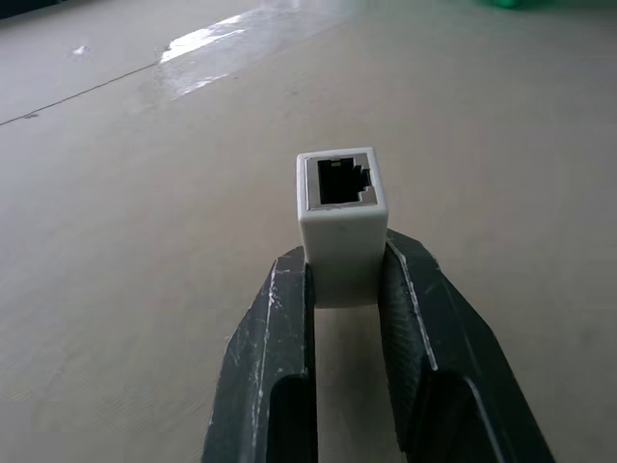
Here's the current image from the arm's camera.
The camera sees the white coupler at 339,217 at a depth of 77 mm.
The difference in camera distance, the spot at pixel 329,94 minus the spot at pixel 295,261, is 109 mm.
A straight line from the white coupler at 339,217 to the spot at pixel 304,343 would be 27 mm long.
